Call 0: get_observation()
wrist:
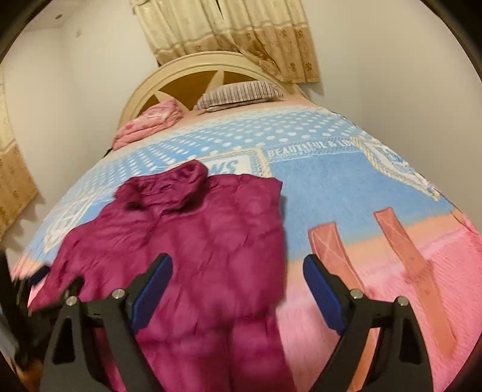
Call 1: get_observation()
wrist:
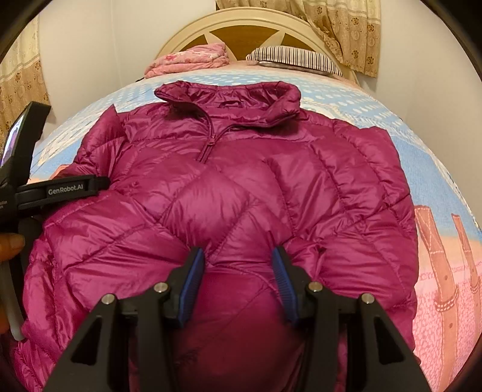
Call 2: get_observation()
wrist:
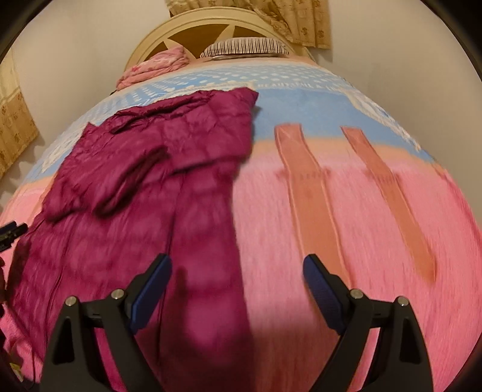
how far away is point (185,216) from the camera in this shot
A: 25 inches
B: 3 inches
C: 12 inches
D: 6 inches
D
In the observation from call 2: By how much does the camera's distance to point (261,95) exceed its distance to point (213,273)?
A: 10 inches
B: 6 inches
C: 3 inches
A
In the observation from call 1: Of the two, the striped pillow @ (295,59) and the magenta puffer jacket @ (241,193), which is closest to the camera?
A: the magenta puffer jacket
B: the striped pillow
A
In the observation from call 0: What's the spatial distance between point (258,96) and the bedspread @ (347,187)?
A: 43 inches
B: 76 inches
A
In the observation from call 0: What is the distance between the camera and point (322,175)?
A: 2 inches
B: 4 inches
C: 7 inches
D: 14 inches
D
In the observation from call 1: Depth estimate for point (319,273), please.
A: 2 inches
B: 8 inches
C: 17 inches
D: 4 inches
D
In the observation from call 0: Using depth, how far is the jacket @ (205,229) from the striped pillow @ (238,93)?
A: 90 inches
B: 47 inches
B
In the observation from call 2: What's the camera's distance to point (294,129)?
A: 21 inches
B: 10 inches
B
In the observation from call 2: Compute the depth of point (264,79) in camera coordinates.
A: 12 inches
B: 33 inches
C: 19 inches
C
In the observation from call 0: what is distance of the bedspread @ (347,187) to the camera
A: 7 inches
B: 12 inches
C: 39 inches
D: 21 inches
B
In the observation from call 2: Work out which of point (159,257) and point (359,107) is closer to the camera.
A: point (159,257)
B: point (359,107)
A
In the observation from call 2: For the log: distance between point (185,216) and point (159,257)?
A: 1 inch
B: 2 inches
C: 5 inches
B
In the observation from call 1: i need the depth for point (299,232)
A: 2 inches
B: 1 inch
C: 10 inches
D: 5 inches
D
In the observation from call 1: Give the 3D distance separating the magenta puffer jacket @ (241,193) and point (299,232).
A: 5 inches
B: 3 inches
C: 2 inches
C
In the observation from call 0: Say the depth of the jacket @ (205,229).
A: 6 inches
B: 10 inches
B
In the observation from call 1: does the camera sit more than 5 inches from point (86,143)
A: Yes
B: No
A
